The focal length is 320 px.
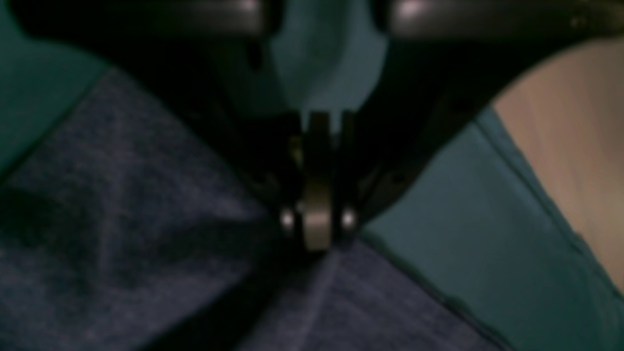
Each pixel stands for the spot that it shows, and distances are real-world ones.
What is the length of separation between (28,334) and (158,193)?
61mm

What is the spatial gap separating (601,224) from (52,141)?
45.8 cm

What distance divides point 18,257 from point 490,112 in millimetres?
303

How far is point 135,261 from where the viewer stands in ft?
0.444

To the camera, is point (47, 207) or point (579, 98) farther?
point (579, 98)

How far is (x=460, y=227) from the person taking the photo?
24.1 centimetres

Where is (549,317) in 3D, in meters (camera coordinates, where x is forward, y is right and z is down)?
(0.277, 0.202, 0.121)

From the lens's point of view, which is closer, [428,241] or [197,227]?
[197,227]

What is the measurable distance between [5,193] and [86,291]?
0.144 ft

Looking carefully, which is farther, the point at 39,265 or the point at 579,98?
the point at 579,98

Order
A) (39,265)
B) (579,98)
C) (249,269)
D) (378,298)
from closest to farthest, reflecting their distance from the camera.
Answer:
1. (39,265)
2. (249,269)
3. (378,298)
4. (579,98)

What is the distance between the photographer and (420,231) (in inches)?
8.73

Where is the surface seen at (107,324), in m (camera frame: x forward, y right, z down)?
(0.128, -0.076, 0.056)

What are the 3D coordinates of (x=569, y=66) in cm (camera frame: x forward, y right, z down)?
(35.4, 27.3, -11.5)

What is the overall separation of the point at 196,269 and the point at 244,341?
40 mm

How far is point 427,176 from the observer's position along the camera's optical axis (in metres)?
0.232

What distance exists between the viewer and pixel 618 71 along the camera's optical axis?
0.416m

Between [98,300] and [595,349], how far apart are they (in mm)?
409

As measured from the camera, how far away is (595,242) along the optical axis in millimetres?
333

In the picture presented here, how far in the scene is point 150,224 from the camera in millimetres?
140

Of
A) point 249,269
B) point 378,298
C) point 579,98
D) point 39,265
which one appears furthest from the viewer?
point 579,98

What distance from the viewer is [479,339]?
0.232 m

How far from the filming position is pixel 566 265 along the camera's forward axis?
30.1 centimetres
